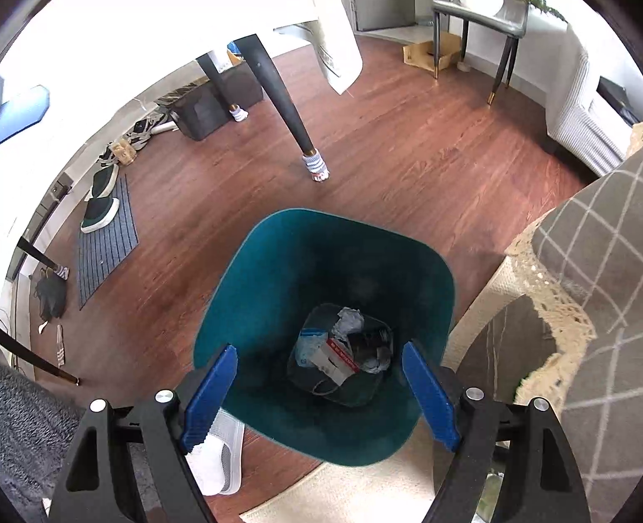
In the real scene, pixel 205,257 and the trash at 345,347 are separated by 42 cm, point to point.
For the trash at 345,347 versus the wooden floor at 403,152, closer to the camera is the trash.
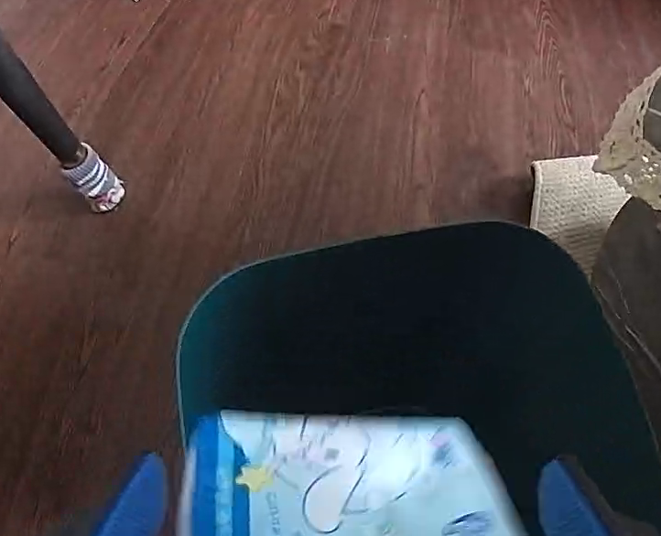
In the real scene, the bin at 574,288 and the wood floor at 263,69 are separated by 61 cm, point to point.
For the wood floor at 263,69 versus the bin at 574,288, closer to the camera is the bin.
